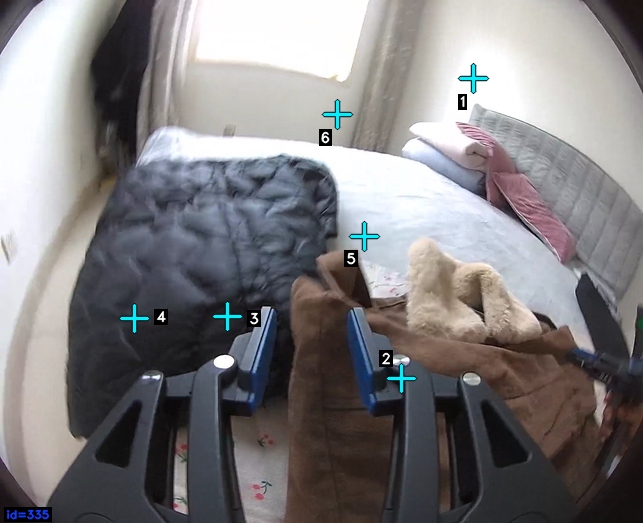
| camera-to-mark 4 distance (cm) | 14.2 |
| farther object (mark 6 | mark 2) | mark 6 |
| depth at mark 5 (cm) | 46.1 |
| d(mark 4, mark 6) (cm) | 236.2 |
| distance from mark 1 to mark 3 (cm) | 240.5 |
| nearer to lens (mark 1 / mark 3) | mark 3 |
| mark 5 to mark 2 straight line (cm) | 40.7 |
